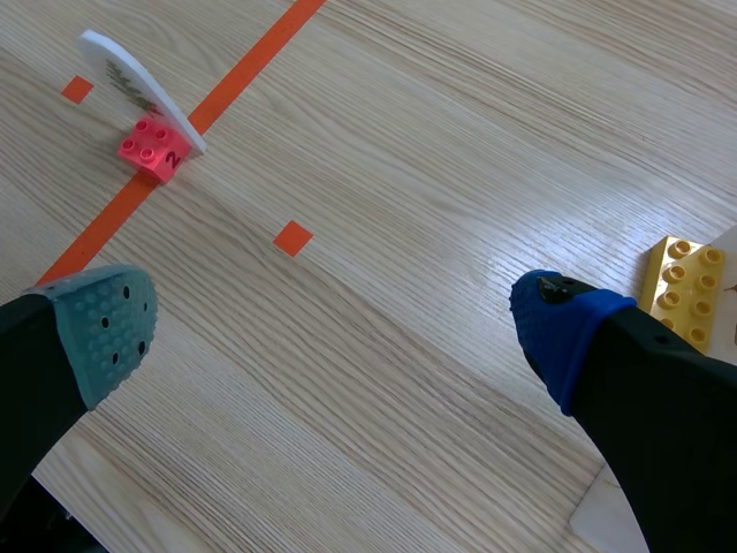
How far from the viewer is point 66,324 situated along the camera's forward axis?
0.084m

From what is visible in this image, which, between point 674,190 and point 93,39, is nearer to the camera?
point 93,39

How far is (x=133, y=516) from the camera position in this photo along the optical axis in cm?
25.9

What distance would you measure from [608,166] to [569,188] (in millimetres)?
32

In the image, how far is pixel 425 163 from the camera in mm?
310

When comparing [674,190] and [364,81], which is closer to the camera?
[674,190]

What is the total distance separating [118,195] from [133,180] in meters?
0.015

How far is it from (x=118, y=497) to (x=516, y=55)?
15.55 inches

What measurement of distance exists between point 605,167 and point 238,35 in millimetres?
290

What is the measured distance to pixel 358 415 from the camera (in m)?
0.268

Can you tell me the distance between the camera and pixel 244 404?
0.896 feet

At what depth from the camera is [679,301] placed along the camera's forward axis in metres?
0.253

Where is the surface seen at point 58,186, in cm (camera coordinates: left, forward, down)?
(22.9, 32.1, -6.4)

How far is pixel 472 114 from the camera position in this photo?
0.319 m

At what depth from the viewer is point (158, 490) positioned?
26.2 cm

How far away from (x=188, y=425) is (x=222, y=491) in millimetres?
44

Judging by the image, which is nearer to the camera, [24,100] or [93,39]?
[93,39]

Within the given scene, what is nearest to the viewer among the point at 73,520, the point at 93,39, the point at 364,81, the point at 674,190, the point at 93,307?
the point at 93,307

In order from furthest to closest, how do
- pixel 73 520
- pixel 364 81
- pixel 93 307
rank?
pixel 364 81
pixel 73 520
pixel 93 307

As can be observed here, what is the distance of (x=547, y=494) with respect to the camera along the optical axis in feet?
0.824

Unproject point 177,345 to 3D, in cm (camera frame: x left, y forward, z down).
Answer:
(12.6, 28.5, 4.5)

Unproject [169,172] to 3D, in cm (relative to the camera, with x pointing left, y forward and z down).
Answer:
(14.3, 31.2, -7.1)

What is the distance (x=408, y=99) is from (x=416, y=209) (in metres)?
0.086
